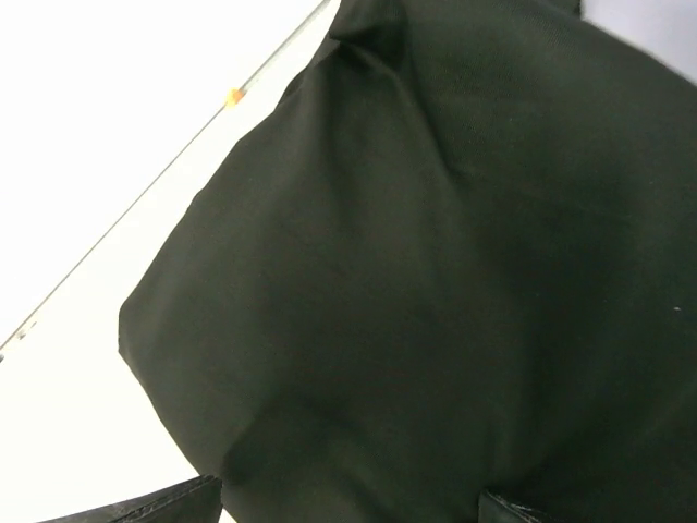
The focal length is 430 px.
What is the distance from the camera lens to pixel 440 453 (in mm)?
124

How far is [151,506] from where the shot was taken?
0.09 metres

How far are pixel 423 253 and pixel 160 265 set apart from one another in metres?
0.11

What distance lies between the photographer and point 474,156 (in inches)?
5.73

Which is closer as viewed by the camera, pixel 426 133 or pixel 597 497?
pixel 597 497

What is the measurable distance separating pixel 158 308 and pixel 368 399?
0.09 meters

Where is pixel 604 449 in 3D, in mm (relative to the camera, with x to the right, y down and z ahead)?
(72, 52, 117)

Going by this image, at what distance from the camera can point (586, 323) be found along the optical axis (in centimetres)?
12.5

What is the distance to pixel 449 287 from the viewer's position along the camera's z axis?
137 mm

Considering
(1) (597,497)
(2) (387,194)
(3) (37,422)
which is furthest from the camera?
(3) (37,422)

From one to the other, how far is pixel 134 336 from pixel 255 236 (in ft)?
0.21

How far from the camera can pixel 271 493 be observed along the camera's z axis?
130 mm

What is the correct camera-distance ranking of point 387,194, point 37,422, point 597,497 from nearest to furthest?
point 597,497 → point 387,194 → point 37,422

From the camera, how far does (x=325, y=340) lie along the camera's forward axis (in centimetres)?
14.1

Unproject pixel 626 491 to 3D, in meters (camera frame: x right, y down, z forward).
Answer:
(0.075, 0.062, 0.114)

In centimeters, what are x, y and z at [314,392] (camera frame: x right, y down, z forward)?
(-1.0, 4.2, 13.6)

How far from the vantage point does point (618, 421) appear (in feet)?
0.39

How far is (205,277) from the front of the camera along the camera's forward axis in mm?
159

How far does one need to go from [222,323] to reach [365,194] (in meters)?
0.07

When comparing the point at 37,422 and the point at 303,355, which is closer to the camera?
the point at 303,355

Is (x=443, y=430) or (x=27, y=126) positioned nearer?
(x=443, y=430)

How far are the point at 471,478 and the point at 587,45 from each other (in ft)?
0.47

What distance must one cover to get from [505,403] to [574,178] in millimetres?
73
